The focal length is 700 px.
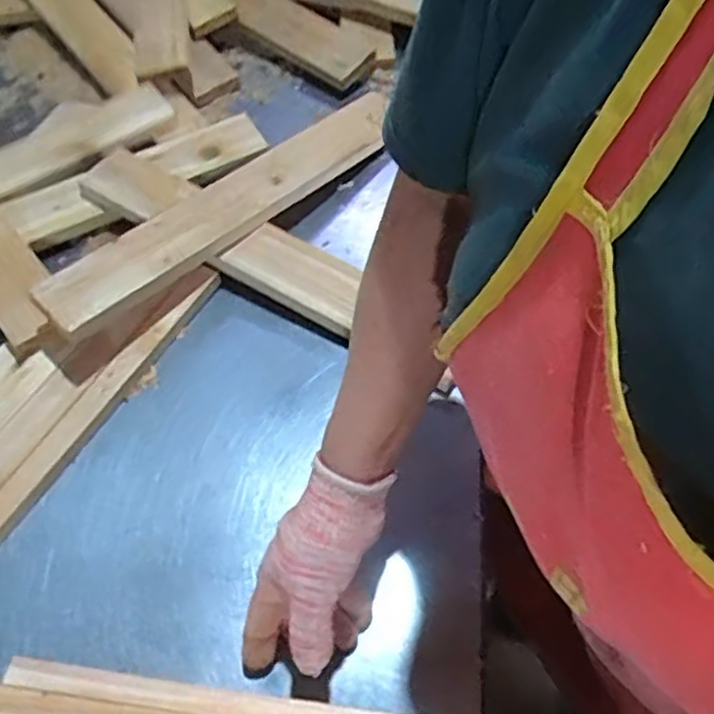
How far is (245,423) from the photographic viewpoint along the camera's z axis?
677 mm

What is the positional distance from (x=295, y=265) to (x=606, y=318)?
0.578m

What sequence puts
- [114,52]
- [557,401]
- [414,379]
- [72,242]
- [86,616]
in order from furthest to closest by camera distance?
[114,52]
[72,242]
[86,616]
[414,379]
[557,401]

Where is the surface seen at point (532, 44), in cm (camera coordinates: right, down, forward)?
(6.5, -11.5, 26.0)

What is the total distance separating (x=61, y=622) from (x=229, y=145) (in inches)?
22.98

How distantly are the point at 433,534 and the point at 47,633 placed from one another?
32.5cm

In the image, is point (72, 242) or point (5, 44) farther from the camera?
point (5, 44)

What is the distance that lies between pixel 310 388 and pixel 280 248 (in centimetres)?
18.3

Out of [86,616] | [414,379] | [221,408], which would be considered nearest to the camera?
[414,379]

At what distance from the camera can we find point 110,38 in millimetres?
1142

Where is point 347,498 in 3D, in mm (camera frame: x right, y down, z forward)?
(-6, 96, 479)

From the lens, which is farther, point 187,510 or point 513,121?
point 187,510

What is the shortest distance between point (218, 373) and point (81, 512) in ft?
0.597

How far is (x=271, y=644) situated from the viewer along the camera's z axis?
20.80 inches

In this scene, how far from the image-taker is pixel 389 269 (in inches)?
18.16

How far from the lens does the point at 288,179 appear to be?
2.601 ft

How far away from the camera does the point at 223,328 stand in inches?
29.12

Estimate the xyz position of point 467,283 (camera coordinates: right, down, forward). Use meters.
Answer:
(0.049, -0.033, 0.313)

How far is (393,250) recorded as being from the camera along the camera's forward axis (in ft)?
1.499

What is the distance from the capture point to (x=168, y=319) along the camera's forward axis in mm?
721

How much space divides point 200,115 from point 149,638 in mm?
663

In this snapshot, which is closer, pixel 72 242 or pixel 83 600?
pixel 83 600

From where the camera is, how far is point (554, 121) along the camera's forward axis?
255 mm
